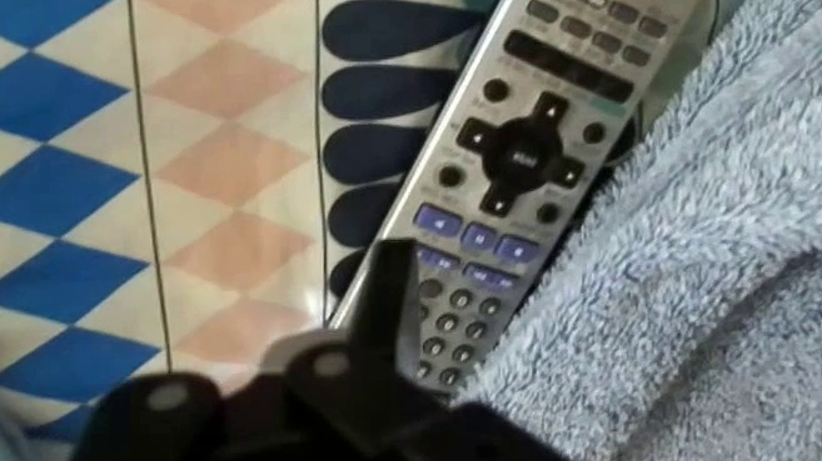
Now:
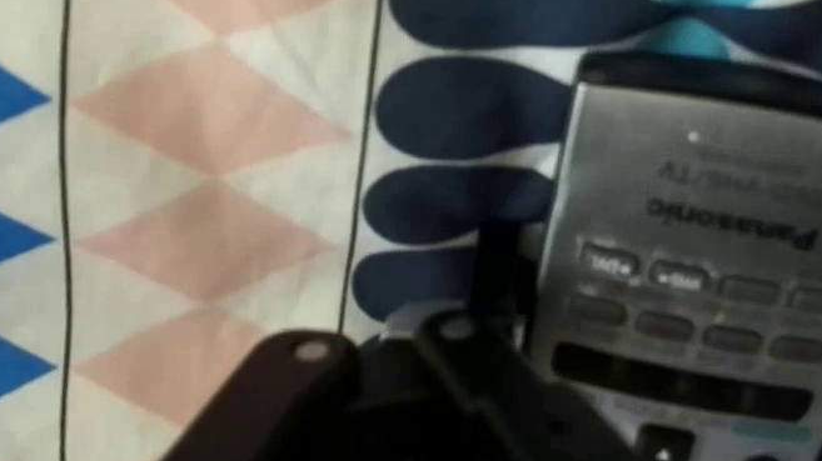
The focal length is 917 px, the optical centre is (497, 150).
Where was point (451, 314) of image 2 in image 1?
on the gripper
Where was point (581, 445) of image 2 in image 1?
on the gripper
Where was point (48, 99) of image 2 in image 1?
out of view
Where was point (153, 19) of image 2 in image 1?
out of view
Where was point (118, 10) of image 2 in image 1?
out of view
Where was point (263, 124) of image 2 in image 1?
out of view
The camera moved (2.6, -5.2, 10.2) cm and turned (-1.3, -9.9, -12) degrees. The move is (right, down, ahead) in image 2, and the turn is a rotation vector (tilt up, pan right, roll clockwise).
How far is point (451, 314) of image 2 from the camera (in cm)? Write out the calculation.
Same point in image 1: it moves with the camera, so can't triangulate
Depth by eye ≈ 12.5 cm
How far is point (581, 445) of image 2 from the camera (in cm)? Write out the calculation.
Same point in image 1: it moves with the camera, so can't triangulate
Depth by eye ≈ 9.2 cm
